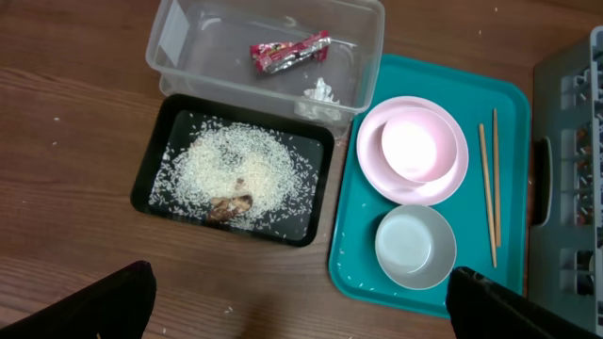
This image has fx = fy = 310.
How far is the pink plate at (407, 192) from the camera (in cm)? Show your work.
True span: about 18.4 cm
Opposite edges: (357, 150), (467, 150)
Span in the image = 467 - 357 = 110 px
Depth = focal length * true span / span in the image = 310 * 18.4 / 110 = 51.9 cm
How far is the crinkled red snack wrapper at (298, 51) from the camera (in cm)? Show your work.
True span: about 12.4 cm
Opposite edges: (254, 61), (328, 45)
Span in the image = sqrt((328 - 254)^2 + (61 - 45)^2) = 76 px
Depth = focal length * true span / span in the image = 310 * 12.4 / 76 = 50.6 cm
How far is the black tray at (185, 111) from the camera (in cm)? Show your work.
True span: about 27.4 cm
Opposite edges: (147, 150), (324, 189)
Span in the image = sqrt((324 - 147)^2 + (189 - 150)^2) = 181 px
Depth = focal length * true span / span in the image = 310 * 27.4 / 181 = 46.9 cm
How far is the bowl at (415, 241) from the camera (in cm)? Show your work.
True span: about 12.0 cm
Opposite edges: (415, 205), (415, 289)
Span in the image = 289 - 205 = 84 px
Depth = focal length * true span / span in the image = 310 * 12.0 / 84 = 44.3 cm
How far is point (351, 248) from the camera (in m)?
0.473
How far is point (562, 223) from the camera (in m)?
0.455
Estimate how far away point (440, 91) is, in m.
0.545
